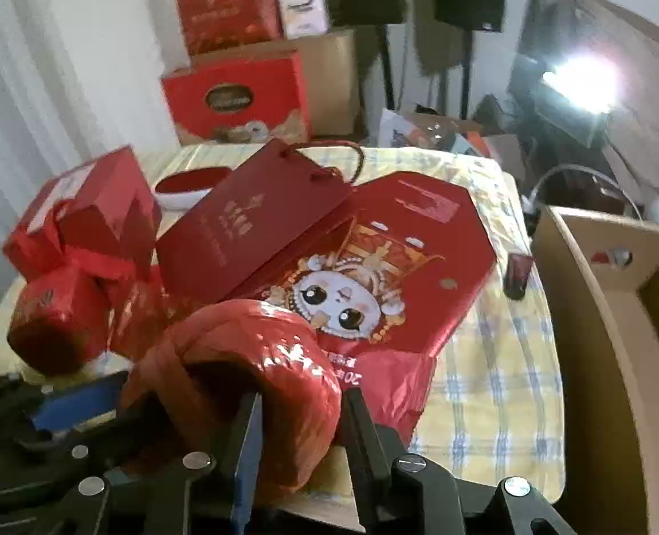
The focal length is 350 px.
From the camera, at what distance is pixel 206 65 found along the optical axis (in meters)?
0.706

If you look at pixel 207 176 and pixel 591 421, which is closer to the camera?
pixel 591 421

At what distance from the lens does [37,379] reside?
23.5 centimetres

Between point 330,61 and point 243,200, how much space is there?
0.594m

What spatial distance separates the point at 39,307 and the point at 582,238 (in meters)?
0.512

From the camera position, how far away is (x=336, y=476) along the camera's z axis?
179 millimetres

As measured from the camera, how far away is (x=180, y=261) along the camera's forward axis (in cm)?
30.9

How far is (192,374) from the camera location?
130 mm

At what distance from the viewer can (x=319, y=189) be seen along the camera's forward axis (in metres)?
0.277

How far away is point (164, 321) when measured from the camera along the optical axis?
0.241 meters

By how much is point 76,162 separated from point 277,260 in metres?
0.542

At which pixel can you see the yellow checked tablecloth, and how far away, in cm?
(499, 397), 19.8 cm

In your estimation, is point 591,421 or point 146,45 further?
point 146,45

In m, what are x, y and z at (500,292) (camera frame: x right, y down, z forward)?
(0.138, 0.017, 0.259)

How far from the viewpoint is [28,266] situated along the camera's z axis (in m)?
0.233

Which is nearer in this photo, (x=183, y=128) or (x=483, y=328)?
(x=483, y=328)

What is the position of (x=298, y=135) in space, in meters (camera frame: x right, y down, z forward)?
(-0.070, -0.315, 0.792)

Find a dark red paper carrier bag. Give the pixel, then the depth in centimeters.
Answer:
[243,232], 29.0 centimeters

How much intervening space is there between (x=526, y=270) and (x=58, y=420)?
1.148 ft

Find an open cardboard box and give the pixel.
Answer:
(655, 381)
